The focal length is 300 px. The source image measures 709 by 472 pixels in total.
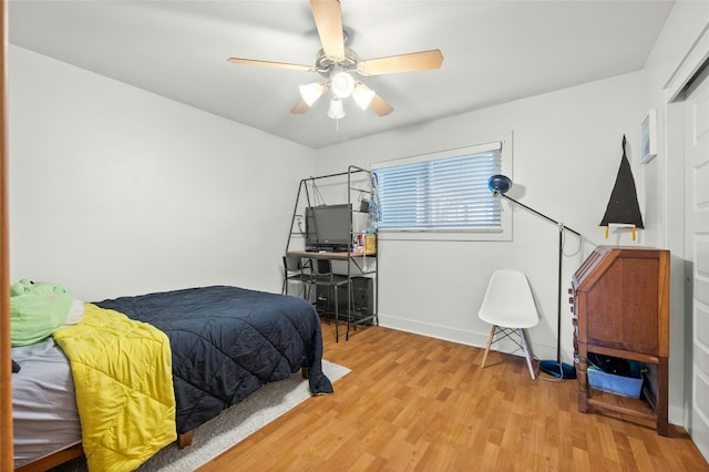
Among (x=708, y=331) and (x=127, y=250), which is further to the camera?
(x=127, y=250)

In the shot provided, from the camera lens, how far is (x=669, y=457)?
1519 mm

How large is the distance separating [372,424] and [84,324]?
1.71 m

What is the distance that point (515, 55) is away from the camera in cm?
209

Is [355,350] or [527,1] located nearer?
[527,1]

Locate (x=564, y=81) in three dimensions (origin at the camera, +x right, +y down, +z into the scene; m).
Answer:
(1.72, -1.27, 2.43)

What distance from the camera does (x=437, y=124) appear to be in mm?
3244

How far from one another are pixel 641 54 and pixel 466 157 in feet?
4.52

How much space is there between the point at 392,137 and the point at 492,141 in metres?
1.15

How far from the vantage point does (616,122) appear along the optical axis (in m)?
2.34

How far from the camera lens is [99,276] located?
7.77 feet

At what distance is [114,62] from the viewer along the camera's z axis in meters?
2.20

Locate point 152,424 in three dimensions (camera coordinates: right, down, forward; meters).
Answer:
(-0.93, 0.87, 1.37)

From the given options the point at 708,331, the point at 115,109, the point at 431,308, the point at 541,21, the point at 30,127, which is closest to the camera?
the point at 708,331

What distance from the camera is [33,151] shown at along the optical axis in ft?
6.80

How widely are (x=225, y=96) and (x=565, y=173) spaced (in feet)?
10.2

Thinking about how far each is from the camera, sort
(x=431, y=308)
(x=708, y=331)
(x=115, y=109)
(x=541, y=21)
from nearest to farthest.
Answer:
(x=708, y=331) < (x=541, y=21) < (x=115, y=109) < (x=431, y=308)

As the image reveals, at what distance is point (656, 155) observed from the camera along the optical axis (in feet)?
6.30

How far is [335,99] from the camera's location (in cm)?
209

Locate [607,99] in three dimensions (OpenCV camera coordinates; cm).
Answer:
(202, -109, 237)

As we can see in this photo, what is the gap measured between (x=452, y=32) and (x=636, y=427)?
2.61m

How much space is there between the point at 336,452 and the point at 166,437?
32.7 inches

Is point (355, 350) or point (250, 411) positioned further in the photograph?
point (355, 350)
